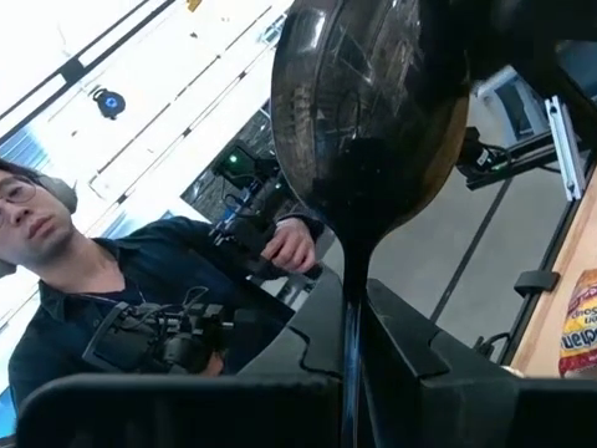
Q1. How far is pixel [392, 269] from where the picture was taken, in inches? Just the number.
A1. 118.0

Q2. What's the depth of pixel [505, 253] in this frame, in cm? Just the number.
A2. 199.2

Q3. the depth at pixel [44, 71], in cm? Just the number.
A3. 220.1

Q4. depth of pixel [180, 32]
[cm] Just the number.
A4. 381.8

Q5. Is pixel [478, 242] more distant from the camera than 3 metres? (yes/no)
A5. no

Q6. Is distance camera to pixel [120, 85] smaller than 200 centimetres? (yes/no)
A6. no

